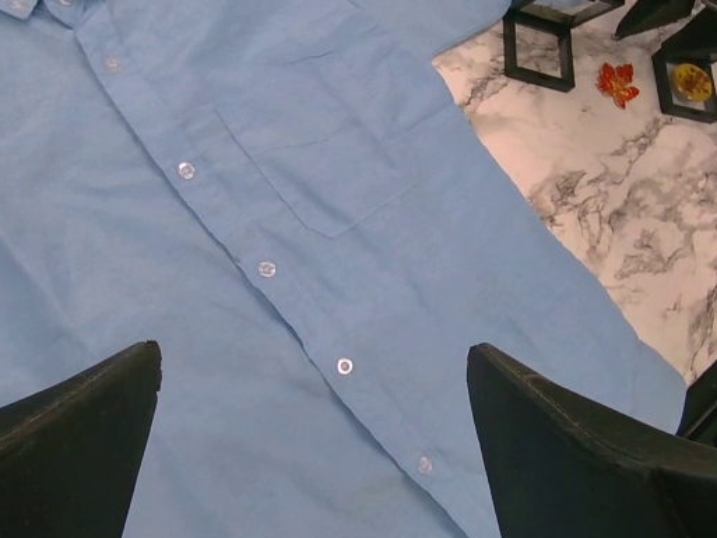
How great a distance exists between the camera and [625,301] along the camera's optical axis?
484 mm

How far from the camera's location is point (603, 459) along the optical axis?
7.6cm

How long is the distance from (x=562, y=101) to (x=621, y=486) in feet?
1.680

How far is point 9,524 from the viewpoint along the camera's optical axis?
78mm

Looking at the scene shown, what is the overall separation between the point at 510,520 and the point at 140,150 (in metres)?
0.339

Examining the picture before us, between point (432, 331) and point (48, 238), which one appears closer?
point (48, 238)

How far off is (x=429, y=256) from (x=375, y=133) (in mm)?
106

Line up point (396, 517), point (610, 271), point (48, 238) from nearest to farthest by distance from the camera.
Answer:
point (48, 238) < point (396, 517) < point (610, 271)

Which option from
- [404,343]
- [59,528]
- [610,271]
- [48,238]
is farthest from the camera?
[610,271]

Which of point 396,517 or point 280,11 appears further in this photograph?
point 280,11

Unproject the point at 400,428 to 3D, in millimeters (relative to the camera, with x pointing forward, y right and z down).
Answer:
(375, 29, 110)

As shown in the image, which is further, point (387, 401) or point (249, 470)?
point (387, 401)

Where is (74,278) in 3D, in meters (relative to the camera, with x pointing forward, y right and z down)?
(0.321, -0.171, 0.006)

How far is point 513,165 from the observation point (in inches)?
18.98

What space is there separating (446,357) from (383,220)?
0.367ft

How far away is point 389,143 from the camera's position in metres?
0.436

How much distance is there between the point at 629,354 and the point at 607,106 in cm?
24.4

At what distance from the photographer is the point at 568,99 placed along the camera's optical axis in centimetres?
52.6

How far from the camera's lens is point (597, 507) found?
0.078 m

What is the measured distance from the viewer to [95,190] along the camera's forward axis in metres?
0.352

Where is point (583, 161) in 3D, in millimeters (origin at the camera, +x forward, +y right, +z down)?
(511, 206, -98)

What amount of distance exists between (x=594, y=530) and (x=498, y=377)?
4.8 centimetres

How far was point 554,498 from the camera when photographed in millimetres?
92
